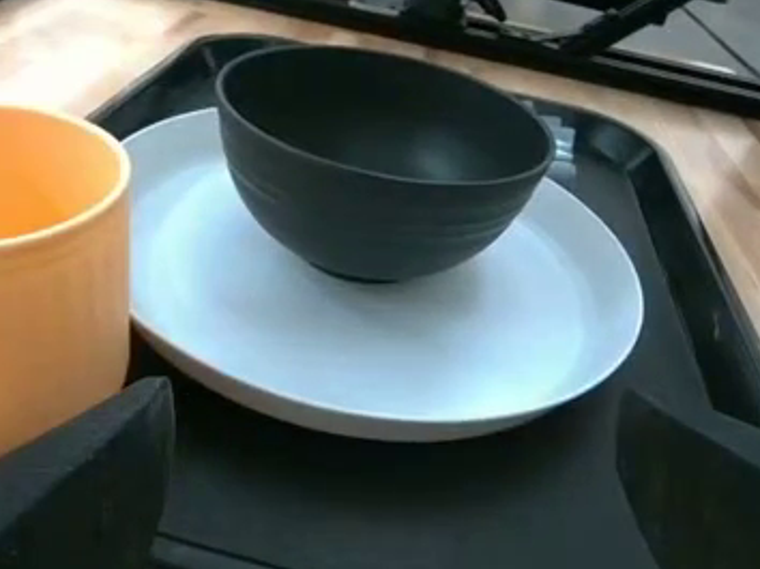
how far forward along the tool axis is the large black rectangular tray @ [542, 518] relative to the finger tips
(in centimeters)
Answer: Estimated 12.6 centimeters.
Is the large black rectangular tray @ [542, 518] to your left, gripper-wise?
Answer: No
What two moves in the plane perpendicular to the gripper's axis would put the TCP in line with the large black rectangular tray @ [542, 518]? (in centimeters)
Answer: Move the gripper 7.1 centimeters right and 12.0 centimeters down.
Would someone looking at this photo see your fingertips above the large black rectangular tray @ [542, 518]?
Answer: Yes.
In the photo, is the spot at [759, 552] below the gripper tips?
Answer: Yes.
